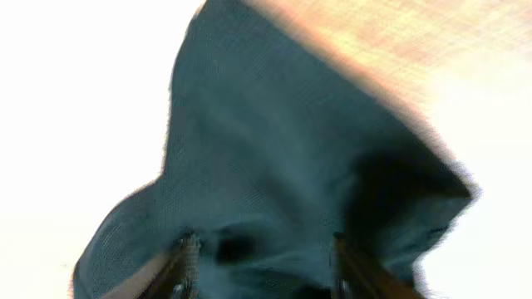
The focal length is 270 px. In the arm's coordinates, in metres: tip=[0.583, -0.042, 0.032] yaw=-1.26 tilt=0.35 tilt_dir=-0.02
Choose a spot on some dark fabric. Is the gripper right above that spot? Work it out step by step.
Dark fabric: at (296, 164)
Spot straight below the gripper: (254, 204)
Offset right in the picture ~ 0.022 m
Offset up in the picture ~ 0.021 m
Picture right, in the arm's axes = (cos(yaw), sin(yaw)) = (cos(-1.26), sin(-1.26)) = (0.306, -0.952)
Picture up, in the arm's axes = (-sin(yaw), cos(yaw)) = (0.952, 0.306)
Move = offset right * picture right + offset up * picture up = 0.022 * (0.306, -0.952) + 0.021 * (0.952, 0.306) = (0.027, -0.015) m
Target = tip + move = (0.583, -0.042) + (0.027, -0.015) = (0.610, -0.057) m
Length of the move = sqrt(0.027**2 + (-0.015)**2) = 0.031 m
Lined up (within 0.02 m)? 0.031 >= 0.02, so no
